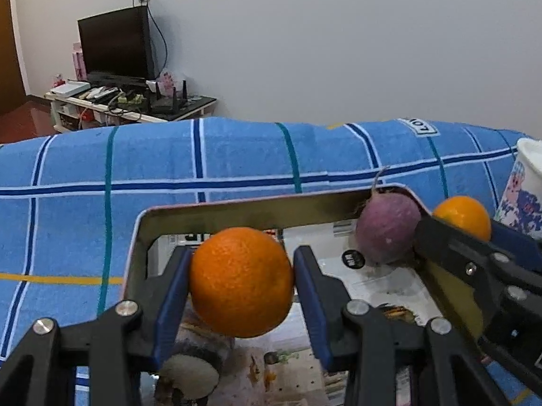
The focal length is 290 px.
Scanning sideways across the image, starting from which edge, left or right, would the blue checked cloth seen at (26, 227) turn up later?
Right

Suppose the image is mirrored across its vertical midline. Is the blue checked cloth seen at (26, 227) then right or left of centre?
Right

